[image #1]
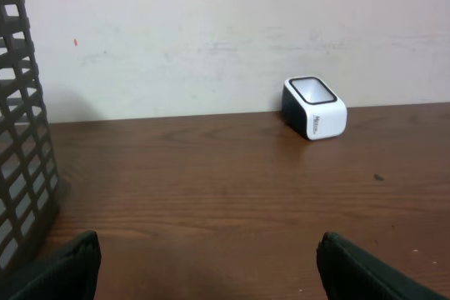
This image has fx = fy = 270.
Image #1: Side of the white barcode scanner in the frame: right.
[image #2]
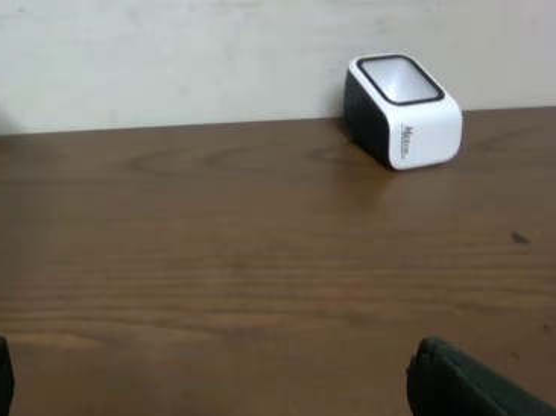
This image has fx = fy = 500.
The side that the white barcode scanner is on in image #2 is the right.
